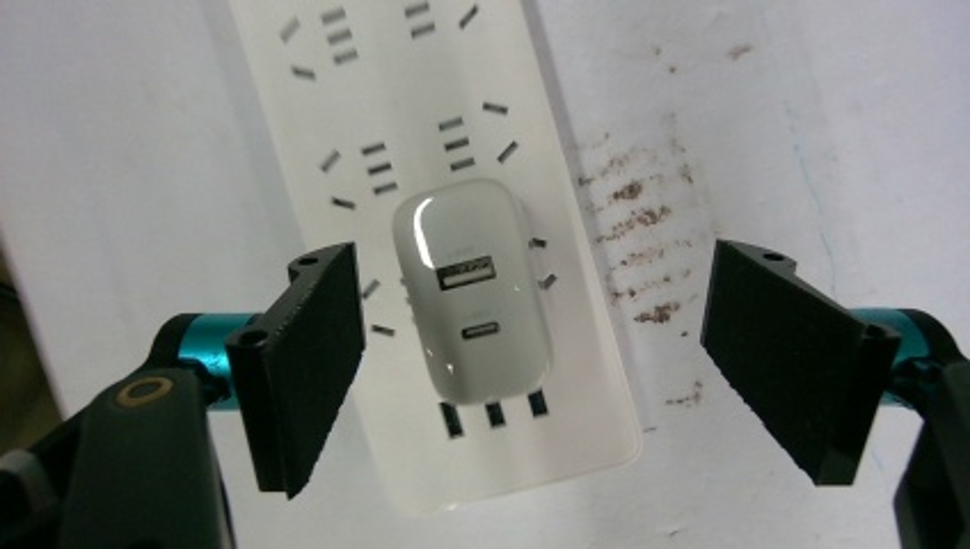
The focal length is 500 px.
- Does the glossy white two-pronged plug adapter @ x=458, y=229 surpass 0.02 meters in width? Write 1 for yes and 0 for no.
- 1
